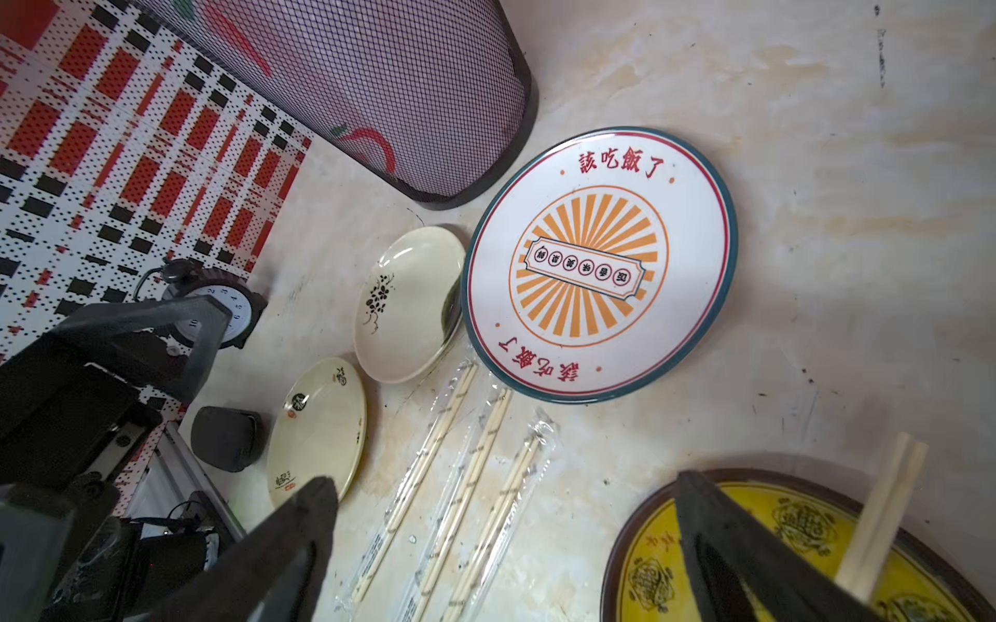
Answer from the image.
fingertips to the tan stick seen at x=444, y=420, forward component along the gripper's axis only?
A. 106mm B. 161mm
B.
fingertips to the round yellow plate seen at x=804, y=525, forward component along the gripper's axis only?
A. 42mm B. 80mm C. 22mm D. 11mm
A.
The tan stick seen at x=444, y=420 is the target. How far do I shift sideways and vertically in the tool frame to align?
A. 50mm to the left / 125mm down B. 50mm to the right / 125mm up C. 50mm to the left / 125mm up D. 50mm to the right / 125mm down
A.
